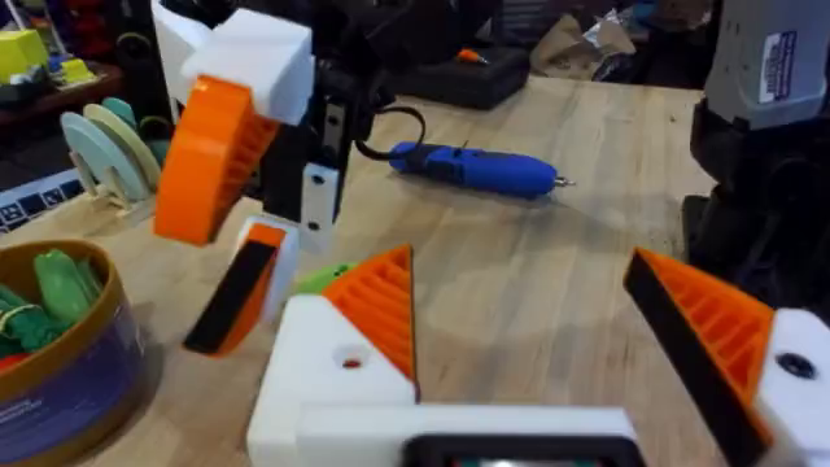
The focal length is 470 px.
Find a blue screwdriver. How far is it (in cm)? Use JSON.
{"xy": [509, 174], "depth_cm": 53.3}
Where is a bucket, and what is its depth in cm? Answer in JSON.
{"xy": [70, 389], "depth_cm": 27.8}
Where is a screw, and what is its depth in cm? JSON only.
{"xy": [796, 365], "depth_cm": 11.2}
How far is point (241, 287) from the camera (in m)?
0.25
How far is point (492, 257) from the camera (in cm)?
46.8
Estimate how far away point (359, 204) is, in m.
0.56
